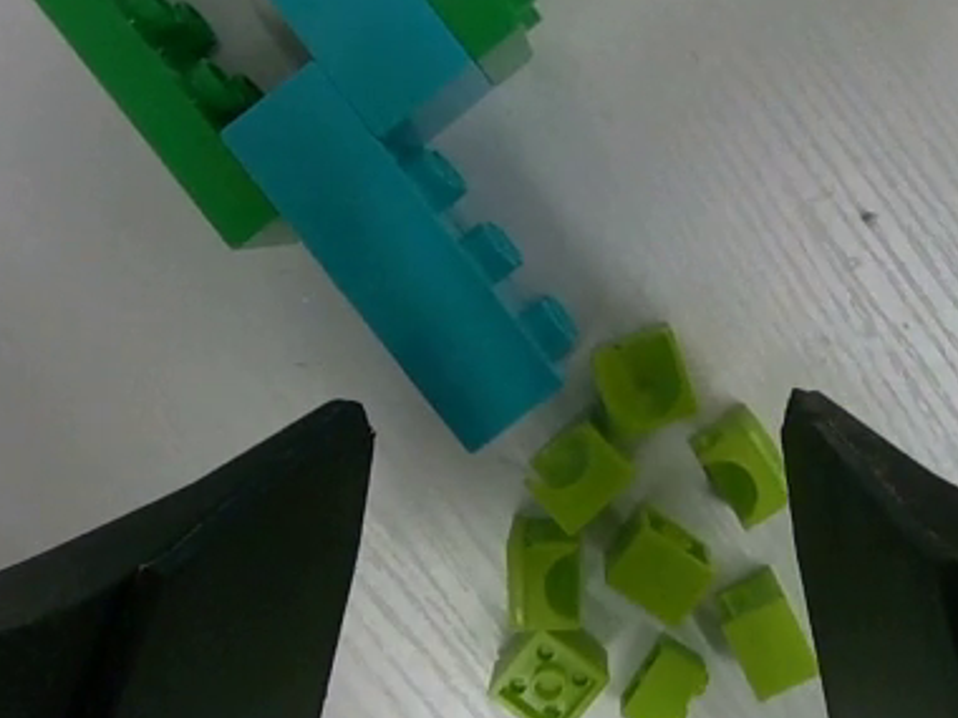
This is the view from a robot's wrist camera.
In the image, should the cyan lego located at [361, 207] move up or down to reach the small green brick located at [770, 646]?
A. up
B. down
B. down
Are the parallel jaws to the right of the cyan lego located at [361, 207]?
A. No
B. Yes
B. Yes
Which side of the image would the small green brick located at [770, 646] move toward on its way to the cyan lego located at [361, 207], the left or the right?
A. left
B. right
A. left
